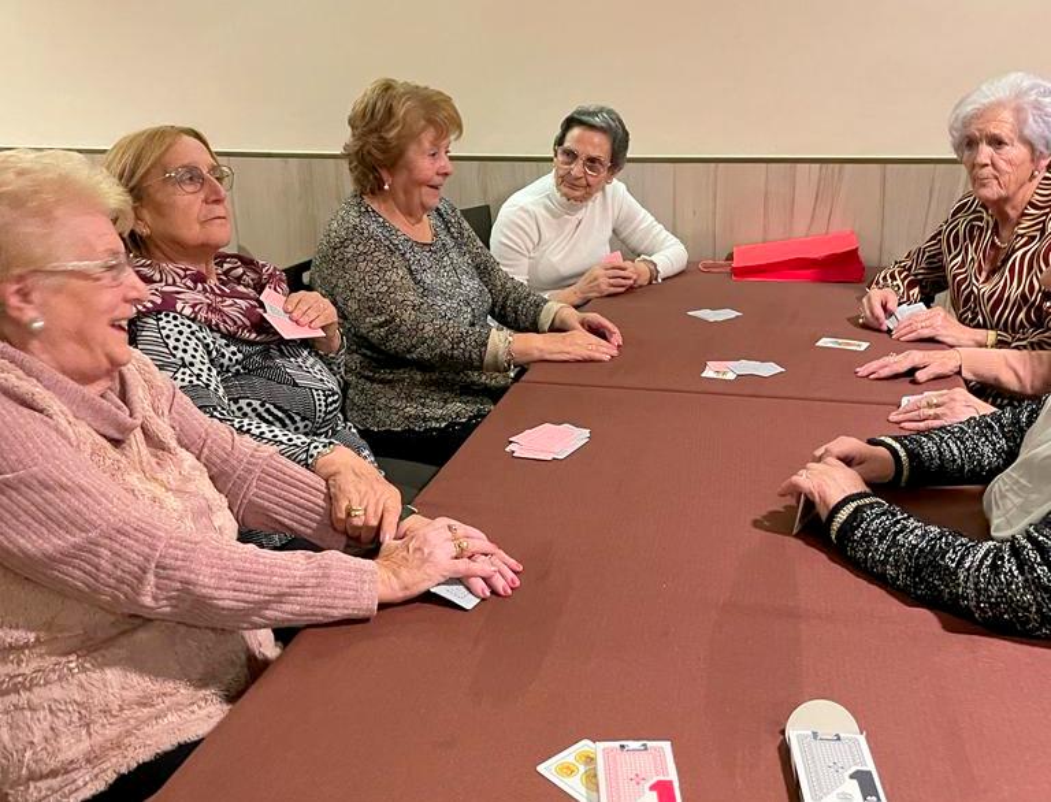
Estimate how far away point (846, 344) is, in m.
2.264
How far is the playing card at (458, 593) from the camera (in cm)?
117.6
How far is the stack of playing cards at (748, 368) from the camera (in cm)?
206.2
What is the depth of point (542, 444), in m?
1.669
